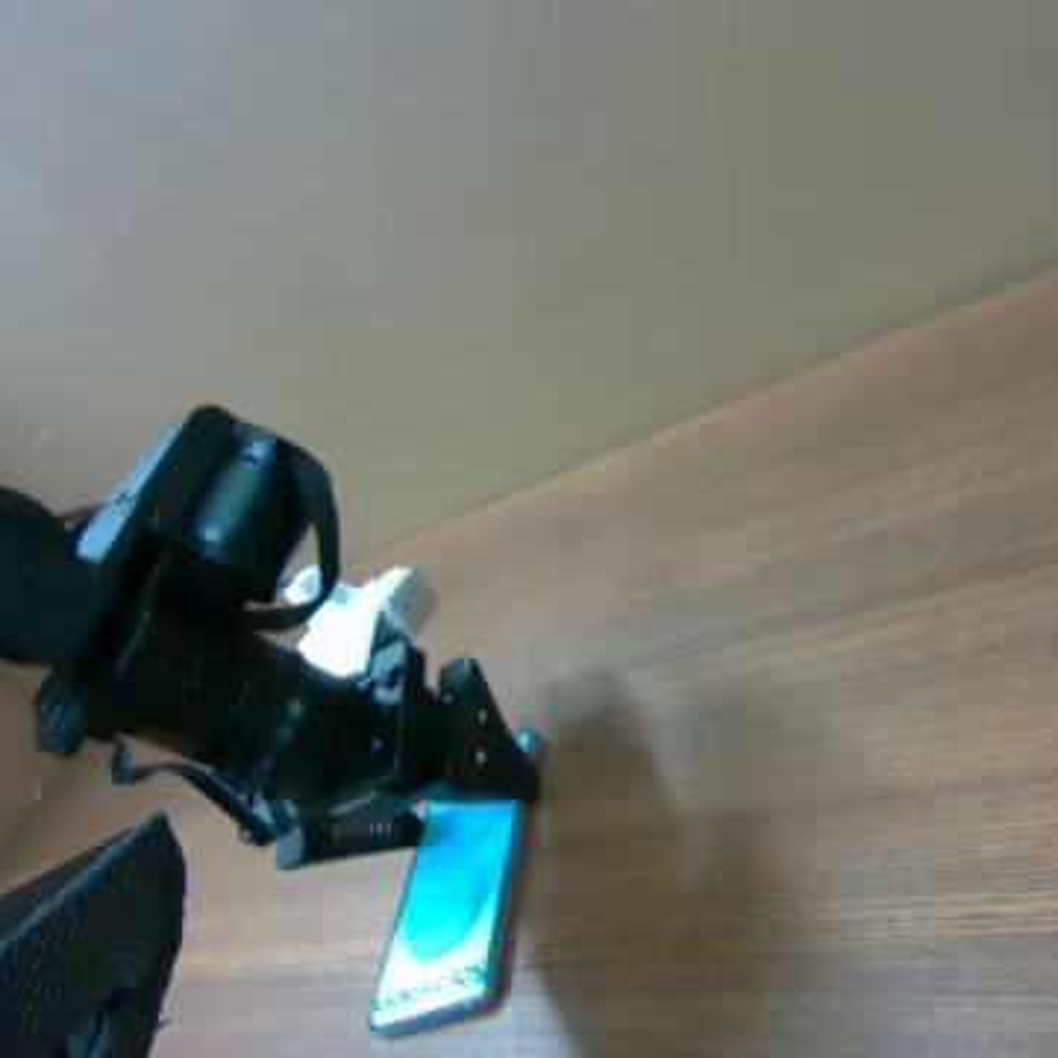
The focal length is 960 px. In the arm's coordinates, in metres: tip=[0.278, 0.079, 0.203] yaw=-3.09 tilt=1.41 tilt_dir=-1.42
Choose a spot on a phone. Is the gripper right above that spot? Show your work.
Phone: pixel (439, 980)
Going straight down, the gripper lands: below the picture
Error right in the picture ~ -0.242 m
Error up in the picture ~ 0.161 m
Picture right, in the arm's axes = (cos(yaw), sin(yaw)) = (cos(-3.09), sin(-3.09)) = (-0.999, -0.052)
Picture up, in the arm's axes = (-sin(yaw), cos(yaw)) = (0.052, -0.999)
Move = error right * picture right + error up * picture up = -0.242 * (-0.999, -0.052) + 0.161 * (0.052, -0.999) = (0.250, -0.148) m
Target = tip + move = (0.278, 0.079) + (0.250, -0.148) = (0.528, -0.069) m
Length of the move = sqrt(0.250**2 + (-0.148)**2) = 0.291 m
Lined up (within 0.02 m)? 0.291 >= 0.02, so no
